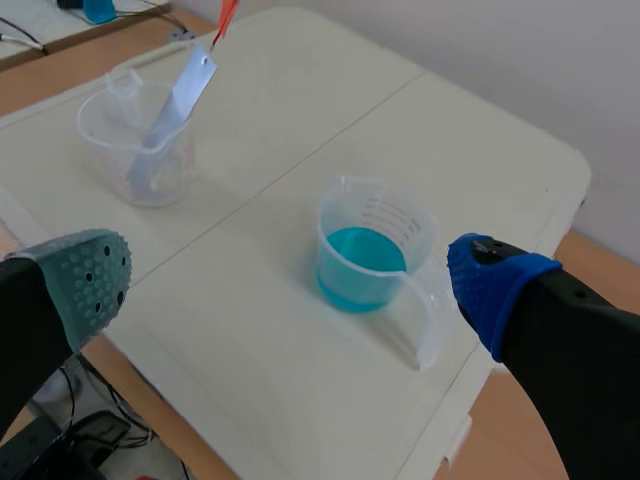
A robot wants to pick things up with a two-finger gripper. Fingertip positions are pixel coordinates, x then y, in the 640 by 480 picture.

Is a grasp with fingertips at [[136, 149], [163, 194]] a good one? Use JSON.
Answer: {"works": true}

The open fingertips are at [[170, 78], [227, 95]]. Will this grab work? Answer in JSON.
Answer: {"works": true}

